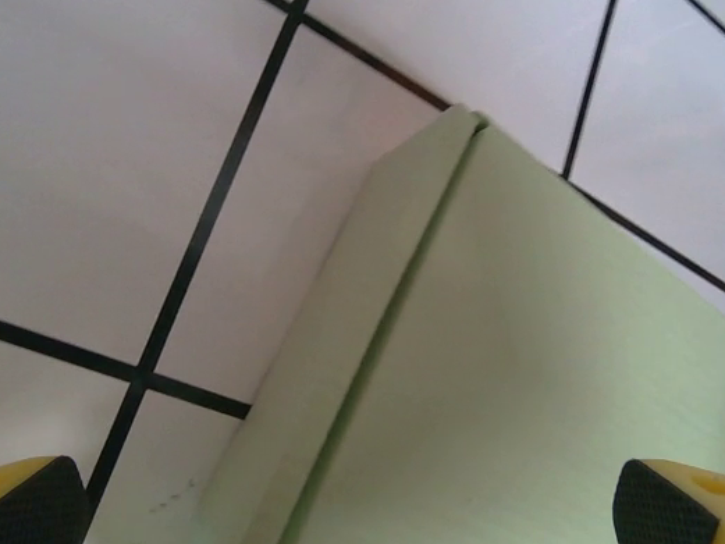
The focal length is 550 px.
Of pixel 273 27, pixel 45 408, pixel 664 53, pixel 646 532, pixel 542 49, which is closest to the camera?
pixel 646 532

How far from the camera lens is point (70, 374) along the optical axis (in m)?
0.115

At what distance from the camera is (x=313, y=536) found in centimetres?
9.4

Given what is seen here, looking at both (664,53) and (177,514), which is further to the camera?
(664,53)

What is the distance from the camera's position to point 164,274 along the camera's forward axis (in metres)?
0.126

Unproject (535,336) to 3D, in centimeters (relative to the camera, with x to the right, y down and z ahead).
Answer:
(3.7, 1.4, 11.9)

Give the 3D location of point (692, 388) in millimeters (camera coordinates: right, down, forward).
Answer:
(84, 30, 142)

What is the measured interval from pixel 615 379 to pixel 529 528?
0.040 m

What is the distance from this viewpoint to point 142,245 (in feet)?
0.406

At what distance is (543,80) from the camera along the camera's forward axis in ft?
0.600

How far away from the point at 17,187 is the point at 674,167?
0.213 meters

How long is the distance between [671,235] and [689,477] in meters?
0.146

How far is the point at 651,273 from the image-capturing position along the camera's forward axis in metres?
0.136

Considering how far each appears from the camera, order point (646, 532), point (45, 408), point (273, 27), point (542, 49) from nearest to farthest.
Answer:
point (646, 532) < point (45, 408) < point (273, 27) < point (542, 49)

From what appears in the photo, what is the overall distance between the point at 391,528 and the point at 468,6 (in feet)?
0.489

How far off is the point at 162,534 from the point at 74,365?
43 millimetres

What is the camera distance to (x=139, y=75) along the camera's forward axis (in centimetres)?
12.6

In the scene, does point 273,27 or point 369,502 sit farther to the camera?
point 273,27

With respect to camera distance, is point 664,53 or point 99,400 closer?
point 99,400

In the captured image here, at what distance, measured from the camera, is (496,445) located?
0.371ft

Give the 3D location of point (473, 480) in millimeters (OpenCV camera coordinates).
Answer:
(22, 42, 110)

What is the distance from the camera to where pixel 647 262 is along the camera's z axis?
0.447ft

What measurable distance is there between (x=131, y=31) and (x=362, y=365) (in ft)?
0.308
